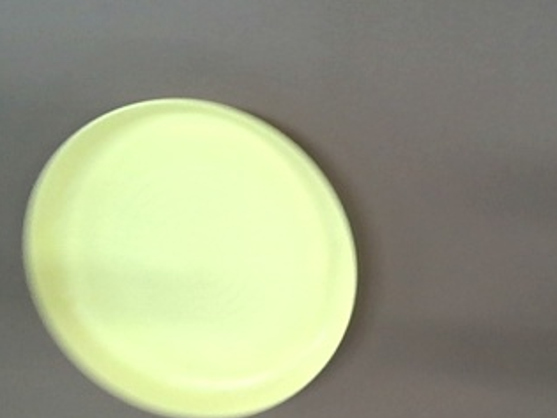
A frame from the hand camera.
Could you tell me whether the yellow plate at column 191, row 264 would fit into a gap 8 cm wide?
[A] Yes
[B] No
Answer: [B] No
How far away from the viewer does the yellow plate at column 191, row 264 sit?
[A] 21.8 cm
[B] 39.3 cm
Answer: [B] 39.3 cm
